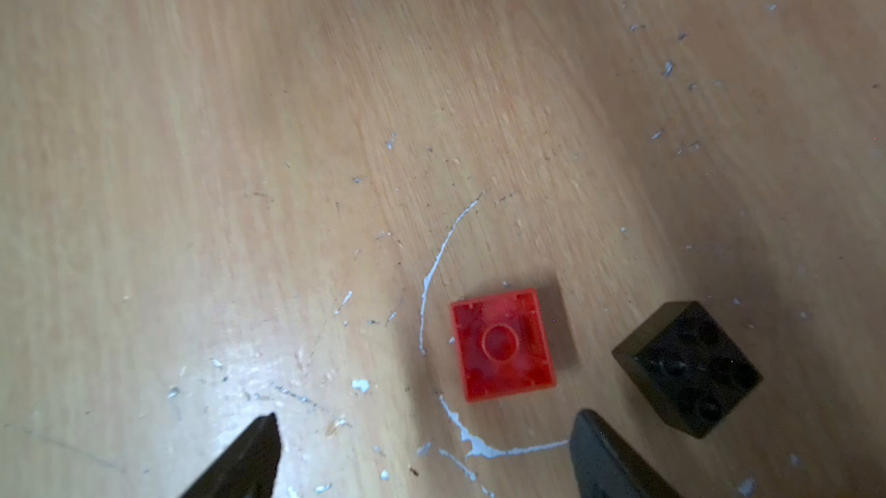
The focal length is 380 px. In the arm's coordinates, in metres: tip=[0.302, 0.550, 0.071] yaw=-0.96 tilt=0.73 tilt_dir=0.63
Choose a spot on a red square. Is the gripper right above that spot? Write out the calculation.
Red square: pixel (504, 352)
Spot straight below the gripper: (420, 395)
Error right in the image ~ 0.031 m
Error up in the image ~ 0.016 m
Image right, in the arm's axes = (cos(yaw), sin(yaw)) = (cos(-0.96), sin(-0.96)) = (0.574, -0.819)
Image up, in the arm's axes = (-sin(yaw), cos(yaw)) = (0.819, 0.574)
Move = error right * image right + error up * image up = 0.031 * (0.574, -0.819) + 0.016 * (0.819, 0.574) = (0.031, -0.016) m
New position = tip + move = (0.302, 0.550) + (0.031, -0.016) = (0.333, 0.534) m
Distance to move = sqrt(0.031**2 + (-0.016)**2) = 0.035 m
Lined up (within 0.02 m)? 0.035 >= 0.02, so no
